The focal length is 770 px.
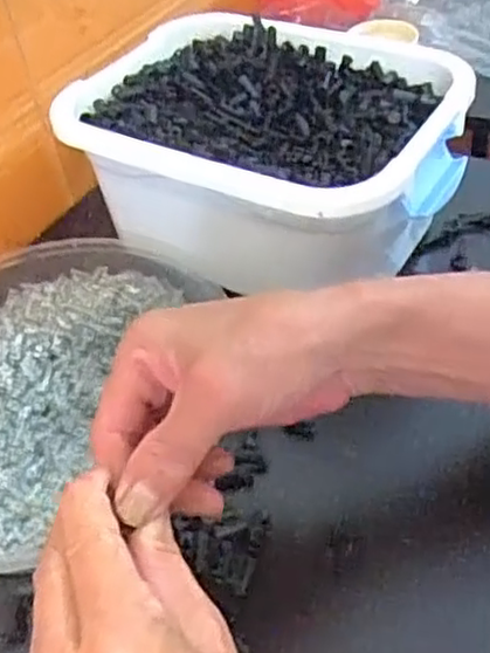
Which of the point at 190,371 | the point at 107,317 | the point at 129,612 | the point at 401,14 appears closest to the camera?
the point at 129,612

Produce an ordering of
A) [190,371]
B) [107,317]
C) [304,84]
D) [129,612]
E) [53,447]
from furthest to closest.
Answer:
[304,84] → [107,317] → [53,447] → [190,371] → [129,612]

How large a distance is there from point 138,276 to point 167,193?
0.074 metres

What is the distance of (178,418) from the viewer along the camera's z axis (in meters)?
0.311

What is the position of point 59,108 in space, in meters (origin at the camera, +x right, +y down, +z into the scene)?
(-0.121, -0.142, 0.492)

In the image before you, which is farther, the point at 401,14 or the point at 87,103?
the point at 401,14

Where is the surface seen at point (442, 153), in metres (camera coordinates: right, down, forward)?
(0.129, -0.112, 0.489)

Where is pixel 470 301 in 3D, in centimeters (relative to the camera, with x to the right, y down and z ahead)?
(10.5, -1.2, 35.5)

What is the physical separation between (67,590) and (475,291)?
0.215 metres

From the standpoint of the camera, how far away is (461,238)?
56.1 centimetres

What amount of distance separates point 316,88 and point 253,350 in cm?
29.4

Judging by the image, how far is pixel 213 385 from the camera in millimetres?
310

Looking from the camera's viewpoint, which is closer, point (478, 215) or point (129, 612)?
point (129, 612)

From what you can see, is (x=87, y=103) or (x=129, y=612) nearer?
(x=129, y=612)

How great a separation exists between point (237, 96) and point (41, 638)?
1.294 ft

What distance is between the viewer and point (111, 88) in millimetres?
544

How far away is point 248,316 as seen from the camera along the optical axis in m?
0.325

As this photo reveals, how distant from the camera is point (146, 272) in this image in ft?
1.770

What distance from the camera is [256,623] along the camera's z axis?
0.500m

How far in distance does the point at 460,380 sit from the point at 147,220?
25.4 centimetres

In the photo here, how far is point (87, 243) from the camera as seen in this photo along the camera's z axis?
0.548 metres

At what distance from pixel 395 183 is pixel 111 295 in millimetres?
197

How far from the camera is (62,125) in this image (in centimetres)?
48.8
